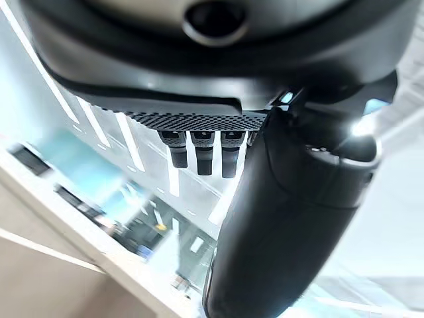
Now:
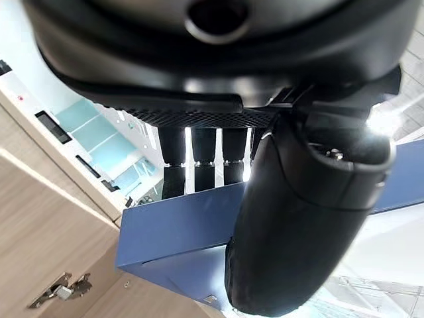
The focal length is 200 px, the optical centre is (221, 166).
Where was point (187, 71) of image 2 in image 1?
on the gripper
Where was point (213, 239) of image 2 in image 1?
out of view
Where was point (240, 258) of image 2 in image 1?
on the gripper
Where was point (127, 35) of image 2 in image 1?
on the gripper
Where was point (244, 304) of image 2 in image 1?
on the gripper
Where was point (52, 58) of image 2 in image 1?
on the gripper
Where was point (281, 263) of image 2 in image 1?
on the gripper
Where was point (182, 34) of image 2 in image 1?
on the gripper
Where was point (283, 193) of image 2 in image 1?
on the gripper
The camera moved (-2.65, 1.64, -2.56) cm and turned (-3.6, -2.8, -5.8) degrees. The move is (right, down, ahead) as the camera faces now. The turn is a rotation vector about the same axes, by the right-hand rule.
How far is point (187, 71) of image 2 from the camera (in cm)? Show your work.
Same point in image 1: it moves with the camera, so can't triangulate
Depth ~ 5.2 cm
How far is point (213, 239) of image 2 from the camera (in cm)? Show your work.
Same point in image 1: out of view, so can't triangulate
Depth ~ 10.4 cm
